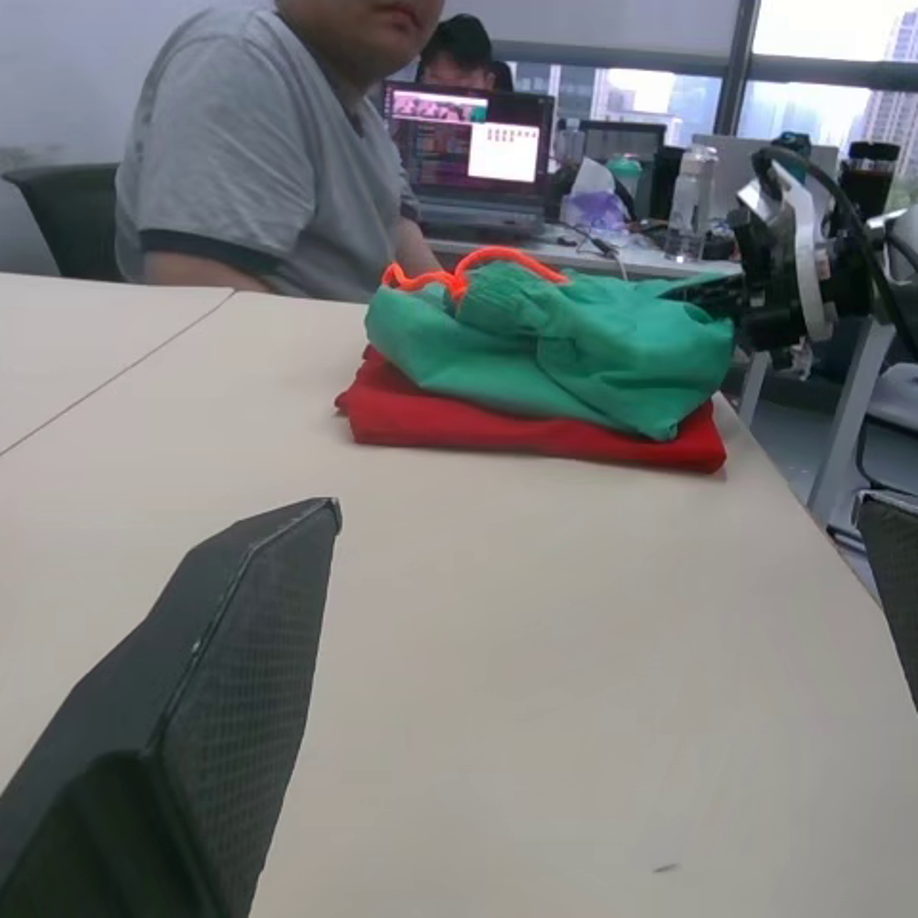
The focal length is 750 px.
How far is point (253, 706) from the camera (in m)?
0.070
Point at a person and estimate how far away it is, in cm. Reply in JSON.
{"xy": [276, 153], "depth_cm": 80.7}
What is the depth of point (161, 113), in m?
0.777
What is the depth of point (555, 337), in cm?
41.7
